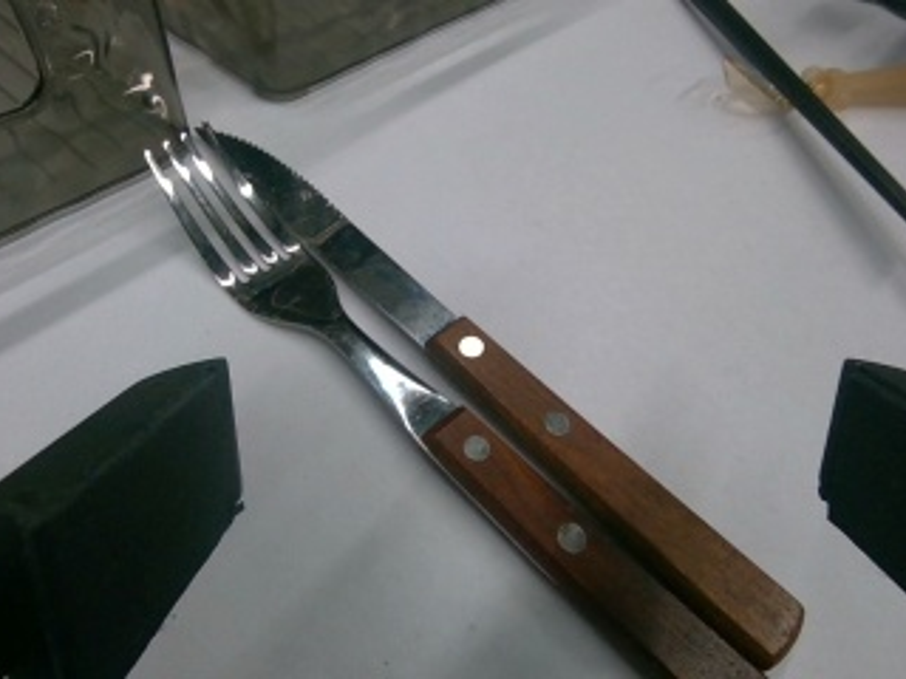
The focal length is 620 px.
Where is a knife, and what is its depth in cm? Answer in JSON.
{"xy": [709, 572], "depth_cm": 12.1}
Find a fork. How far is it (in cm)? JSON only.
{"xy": [267, 270], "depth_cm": 16.1}
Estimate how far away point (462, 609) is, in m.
0.12
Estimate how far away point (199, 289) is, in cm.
15.9
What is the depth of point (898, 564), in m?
0.08
